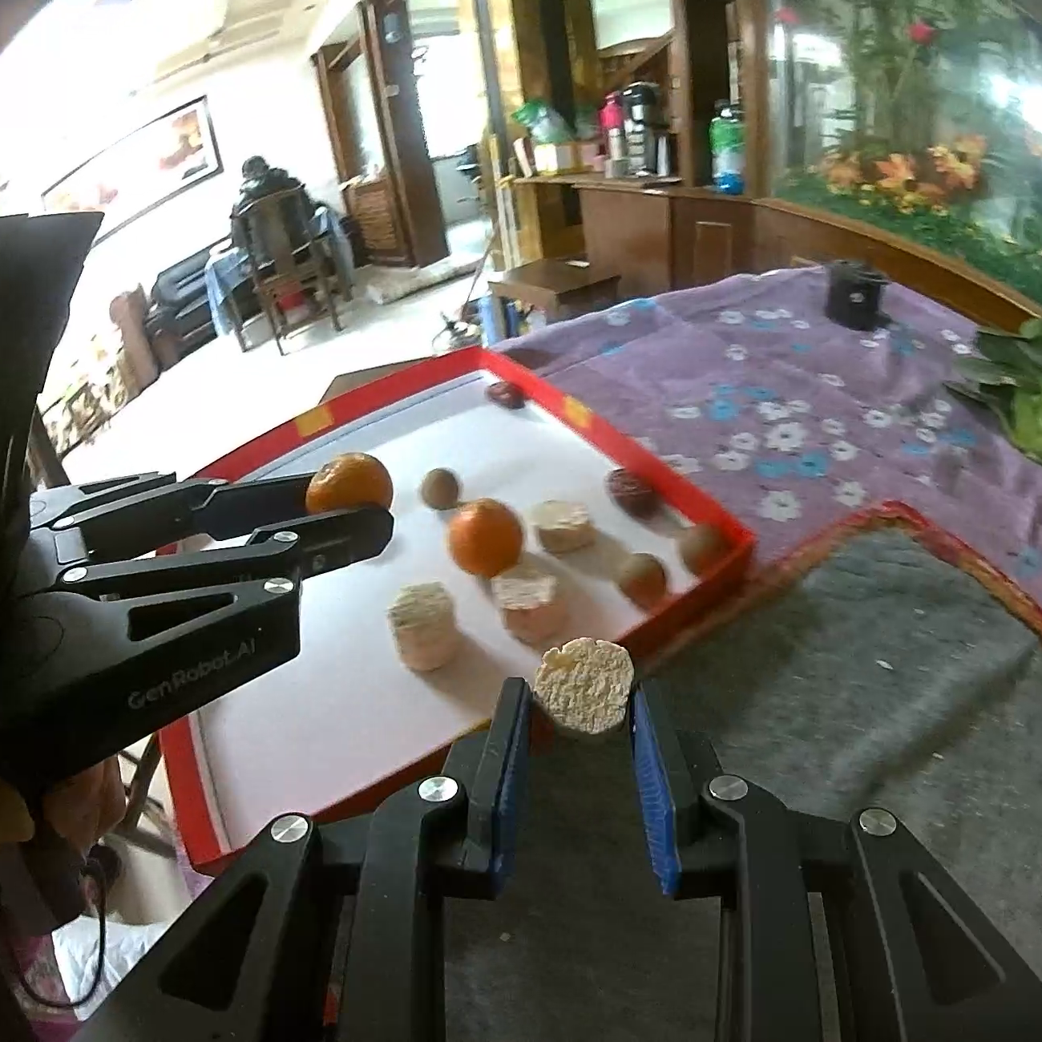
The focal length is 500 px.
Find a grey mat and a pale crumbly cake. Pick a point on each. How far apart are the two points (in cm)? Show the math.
Grey mat: at (887, 682), depth ≈ 17.4 cm
Pale crumbly cake: at (583, 687), depth ≈ 11.6 cm
Offset across the image ≈ 13.1 cm
Depth offset = 17.4 - 11.6 = 5.8 cm
Total distance = √(offset across the image² + depth offset²) = √(13.1² + 5.8²) = 14.3 cm
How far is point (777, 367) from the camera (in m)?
0.342
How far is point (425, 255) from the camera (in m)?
2.980
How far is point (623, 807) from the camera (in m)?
0.154
